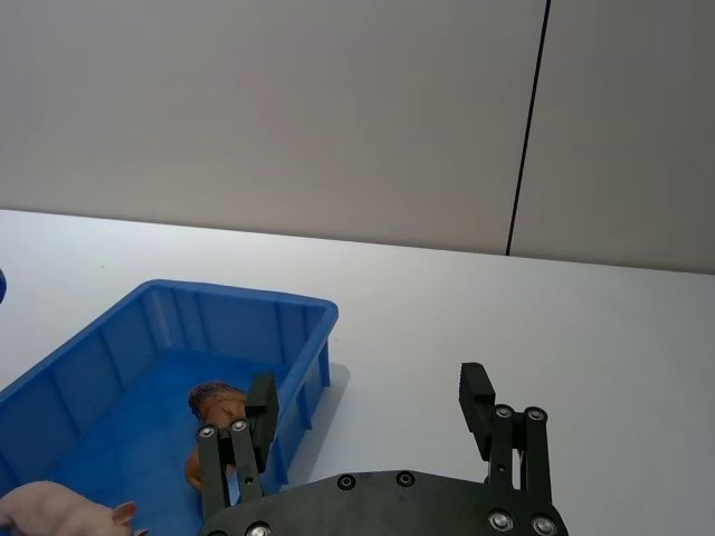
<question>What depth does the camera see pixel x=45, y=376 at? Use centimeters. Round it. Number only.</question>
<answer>29</answer>
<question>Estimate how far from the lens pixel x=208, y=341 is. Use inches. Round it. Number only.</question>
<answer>16</answer>
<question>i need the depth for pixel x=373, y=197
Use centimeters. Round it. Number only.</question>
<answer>59</answer>
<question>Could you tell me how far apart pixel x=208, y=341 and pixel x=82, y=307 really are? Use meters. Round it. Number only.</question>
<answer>0.19</answer>
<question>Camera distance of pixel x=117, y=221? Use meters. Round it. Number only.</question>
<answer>0.68</answer>
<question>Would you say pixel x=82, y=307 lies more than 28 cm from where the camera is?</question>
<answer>yep</answer>
